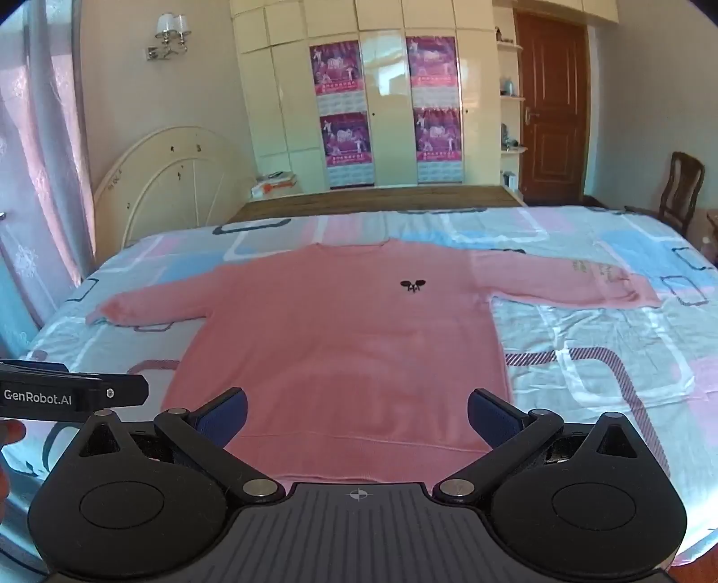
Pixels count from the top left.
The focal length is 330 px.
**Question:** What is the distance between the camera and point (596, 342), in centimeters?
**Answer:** 40.6 centimeters

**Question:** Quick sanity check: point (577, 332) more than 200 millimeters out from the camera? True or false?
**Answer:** true

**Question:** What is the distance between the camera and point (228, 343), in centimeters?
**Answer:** 50.8 centimeters

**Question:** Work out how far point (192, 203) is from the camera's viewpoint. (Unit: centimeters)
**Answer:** 165.7 centimeters

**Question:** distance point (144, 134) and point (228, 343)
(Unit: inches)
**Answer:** 57.1 inches

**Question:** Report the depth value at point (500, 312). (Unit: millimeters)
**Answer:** 493 millimeters

